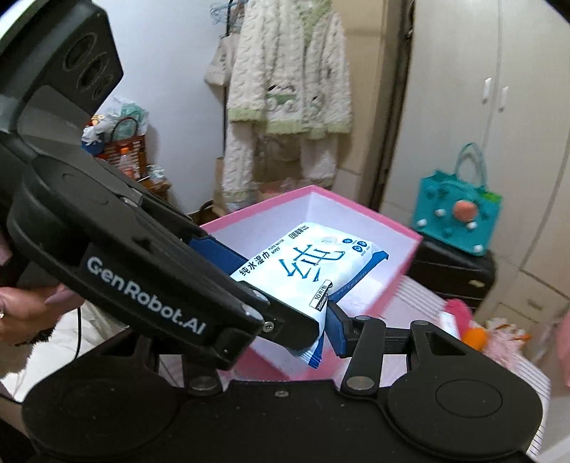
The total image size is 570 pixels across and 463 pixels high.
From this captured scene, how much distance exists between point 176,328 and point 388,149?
3.564ft

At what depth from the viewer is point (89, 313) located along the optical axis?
0.569 meters

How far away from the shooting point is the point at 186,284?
6.5 centimetres

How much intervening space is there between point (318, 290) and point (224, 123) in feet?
4.876

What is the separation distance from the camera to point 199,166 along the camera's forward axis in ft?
4.795

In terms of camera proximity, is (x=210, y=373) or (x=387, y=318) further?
(x=387, y=318)

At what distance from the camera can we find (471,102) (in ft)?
2.122

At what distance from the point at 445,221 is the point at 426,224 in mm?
70

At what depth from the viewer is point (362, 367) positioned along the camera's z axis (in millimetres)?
70

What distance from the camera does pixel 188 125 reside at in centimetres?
127.7

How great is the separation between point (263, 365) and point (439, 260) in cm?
80.7

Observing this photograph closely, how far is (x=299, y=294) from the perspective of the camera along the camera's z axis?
0.156m

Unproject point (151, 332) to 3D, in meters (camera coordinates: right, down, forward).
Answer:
(-0.035, 0.023, 0.063)

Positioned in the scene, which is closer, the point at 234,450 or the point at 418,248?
the point at 234,450

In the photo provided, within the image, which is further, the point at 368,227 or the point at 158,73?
the point at 158,73

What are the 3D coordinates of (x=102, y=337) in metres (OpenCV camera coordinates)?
(-0.467, 0.234, 0.550)

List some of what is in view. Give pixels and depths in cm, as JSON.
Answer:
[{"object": "cardigan", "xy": [285, 82], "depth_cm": 80.2}]

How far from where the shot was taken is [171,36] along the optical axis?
36.06 inches
